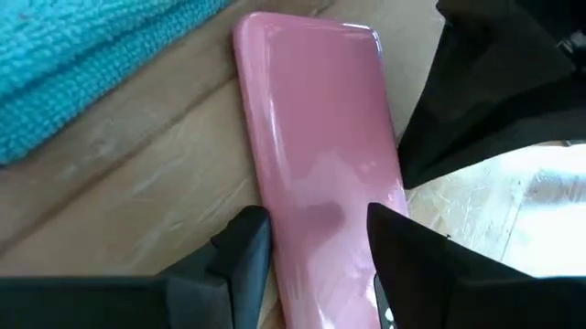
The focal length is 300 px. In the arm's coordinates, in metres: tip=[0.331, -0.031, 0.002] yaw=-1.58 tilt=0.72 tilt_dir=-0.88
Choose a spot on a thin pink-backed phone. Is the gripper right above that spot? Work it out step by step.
Thin pink-backed phone: pixel (309, 64)
Spot straight below the gripper: (322, 218)
Error right in the picture ≈ -0.010 m
Error up in the picture ≈ 0.055 m
Picture right, in the arm's axes = (cos(yaw), sin(yaw)) = (cos(-1.58), sin(-1.58)) = (-0.009, -1.000)
Picture up, in the arm's axes = (-sin(yaw), cos(yaw)) = (1.000, -0.009)
Move = error right × picture right + error up × picture up = -0.010 × (-0.009, -1.000) + 0.055 × (1.000, -0.009) = (0.055, 0.010) m
Target = tip + move = (0.331, -0.031) + (0.055, 0.010) = (0.386, -0.021) m
Length of the move = √(0.055² + 0.010²) = 0.056 m
Lined up (within 0.02 m)? 0.056 ≥ 0.02, so no
